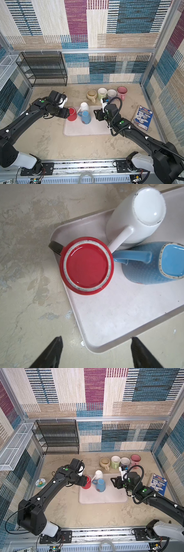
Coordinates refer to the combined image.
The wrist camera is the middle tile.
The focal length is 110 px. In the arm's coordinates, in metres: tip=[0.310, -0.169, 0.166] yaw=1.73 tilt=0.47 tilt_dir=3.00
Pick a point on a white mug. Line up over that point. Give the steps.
White mug: at (137, 218)
Where the gripper would land: (87, 293)
Gap right in the picture ≈ 0.062 m
Gap up in the picture ≈ 0.117 m
Picture right, in the arm's axes = (cos(yaw), sin(yaw)) = (cos(1.73), sin(1.73)) = (-0.159, 0.987)
Picture up, in the arm's axes = (-sin(yaw), cos(yaw)) = (-0.987, -0.159)
Move = gap right × picture right + gap up × picture up = 0.062 × (-0.159, 0.987) + 0.117 × (-0.987, -0.159) = (-0.125, 0.043) m
New position = tip + move = (0.310, -0.169) + (-0.125, 0.043) = (0.185, -0.126) m
Length of the move = √((-0.125)² + 0.043²) = 0.132 m
Lined up before moving (within 0.02 m)? 0.132 ≥ 0.02, so no
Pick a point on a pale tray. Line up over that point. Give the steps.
Pale tray: at (115, 311)
Where the gripper would land: (87, 293)
Gap right in the picture ≈ 0.062 m
Gap up in the picture ≈ -0.040 m
Picture right, in the arm's axes = (cos(yaw), sin(yaw)) = (cos(1.73), sin(1.73)) = (-0.159, 0.987)
Picture up, in the arm's axes = (-sin(yaw), cos(yaw)) = (-0.987, -0.159)
Move = gap right × picture right + gap up × picture up = 0.062 × (-0.159, 0.987) + (-0.040) × (-0.987, -0.159) = (0.030, 0.068) m
New position = tip + move = (0.310, -0.169) + (0.030, 0.068) = (0.340, -0.101) m
Length of the move = √(0.030² + 0.068²) = 0.074 m
Lined up before moving (within 0.02 m)? 0.074 ≥ 0.02, so no
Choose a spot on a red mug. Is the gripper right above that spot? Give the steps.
Red mug: at (87, 265)
Where the gripper would land: (87, 293)
Gap right in the picture ≈ -0.006 m
Gap up in the picture ≈ 0.056 m
Picture right, in the arm's axes = (cos(yaw), sin(yaw)) = (cos(1.73), sin(1.73)) = (-0.159, 0.987)
Picture up, in the arm's axes = (-sin(yaw), cos(yaw)) = (-0.987, -0.159)
Move = gap right × picture right + gap up × picture up = -0.006 × (-0.159, 0.987) + 0.056 × (-0.987, -0.159) = (-0.054, -0.015) m
New position = tip + move = (0.310, -0.169) + (-0.054, -0.015) = (0.256, -0.184) m
Length of the move = √((-0.054)² + (-0.015)²) = 0.056 m
Lined up (within 0.02 m)? 0.056 ≥ 0.02, so no
